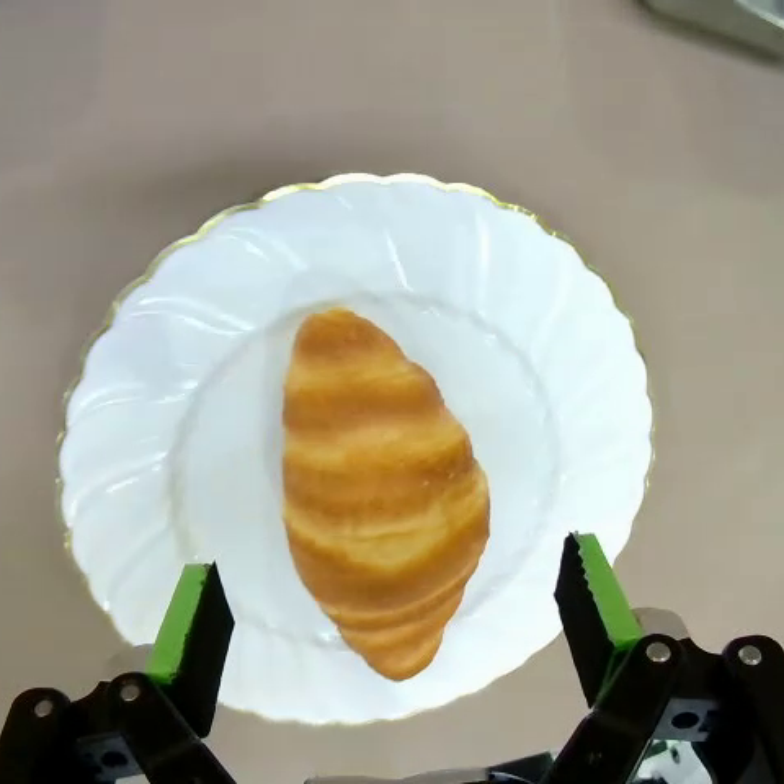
how wide would u say the croissant is
Something like 67 mm.

Estimate the real-world distance between the white plate at pixel 489,301 and the croissant at pixel 386,498.
Best guess: 75 mm.

Please report the distance between the lens and the croissant.
It's roughly 173 mm from the lens.

If I'm looking through this camera, how far away is the white plate?
Close to 193 mm.

